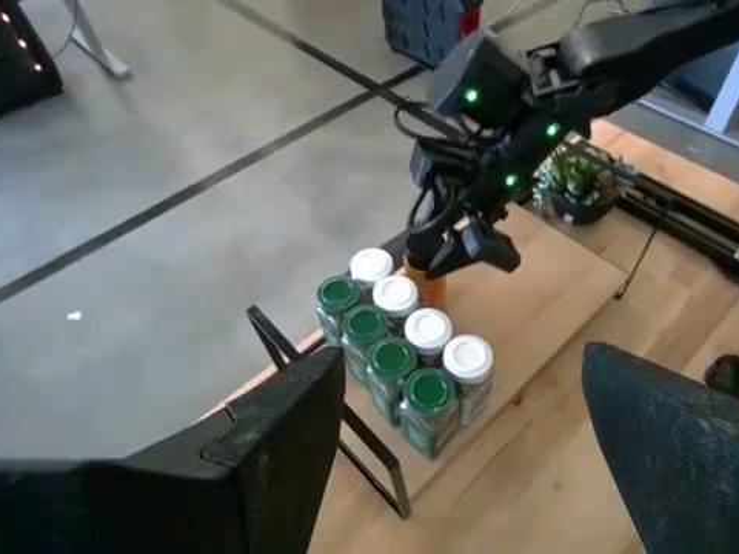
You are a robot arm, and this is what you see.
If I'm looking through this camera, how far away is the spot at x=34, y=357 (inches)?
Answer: Roughly 65.1 in.
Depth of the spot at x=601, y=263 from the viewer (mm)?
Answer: Roughly 630 mm.
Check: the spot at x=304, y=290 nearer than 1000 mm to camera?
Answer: No.
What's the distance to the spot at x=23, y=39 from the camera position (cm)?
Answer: Roughly 246.5 cm.
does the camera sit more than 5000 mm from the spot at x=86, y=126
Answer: No.
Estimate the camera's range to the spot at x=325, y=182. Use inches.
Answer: Roughly 80.6 in.
